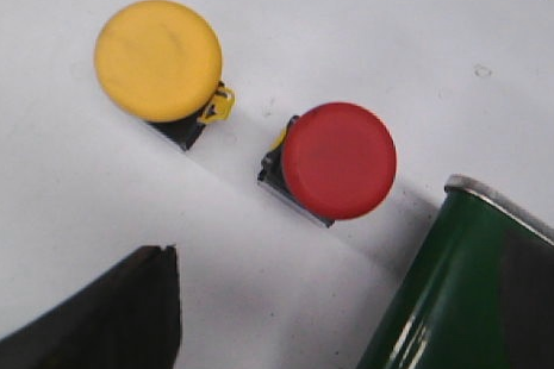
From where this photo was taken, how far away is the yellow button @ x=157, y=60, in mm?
185 millimetres
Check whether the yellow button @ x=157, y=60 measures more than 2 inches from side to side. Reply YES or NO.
NO
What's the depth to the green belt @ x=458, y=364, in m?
0.196 metres
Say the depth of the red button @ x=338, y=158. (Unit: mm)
193 millimetres
